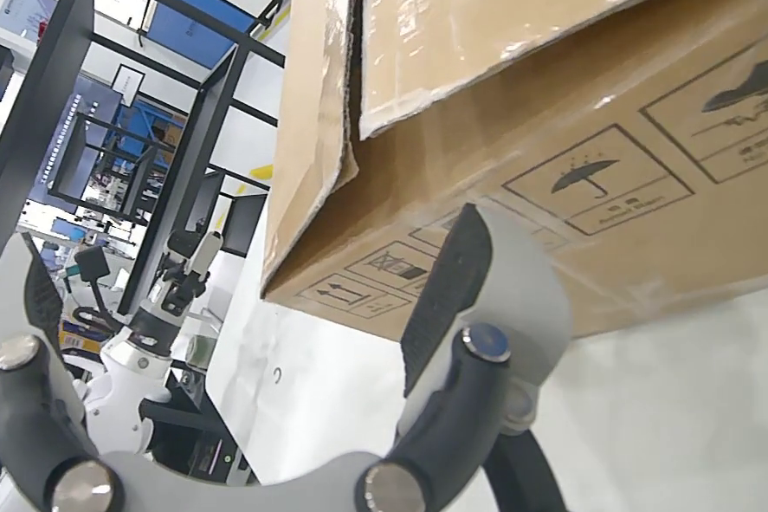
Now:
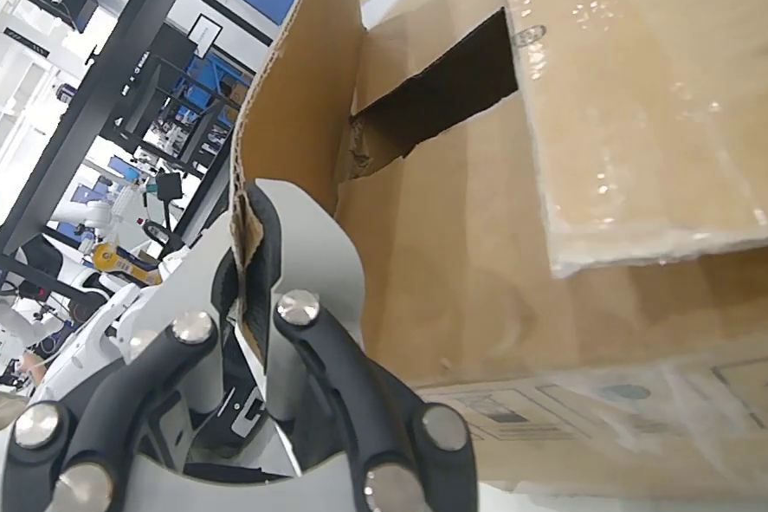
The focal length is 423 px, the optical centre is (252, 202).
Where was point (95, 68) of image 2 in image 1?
[7, 133]
